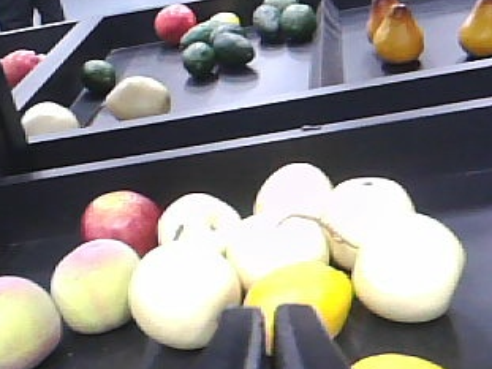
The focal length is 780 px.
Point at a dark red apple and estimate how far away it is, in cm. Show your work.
Position in the image: (176, 18)
Edge pixels: (159, 38), (186, 6)
Apparent span = sqrt((186 - 159)^2 + (38 - 6)^2) = 42 px
True span ≈ 8.0 cm
Depth = focal length * true span / apparent span = 780 * 8.0 / 42 = 148.6 cm
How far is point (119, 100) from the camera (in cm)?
108.0
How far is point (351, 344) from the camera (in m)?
0.582
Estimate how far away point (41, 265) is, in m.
0.802
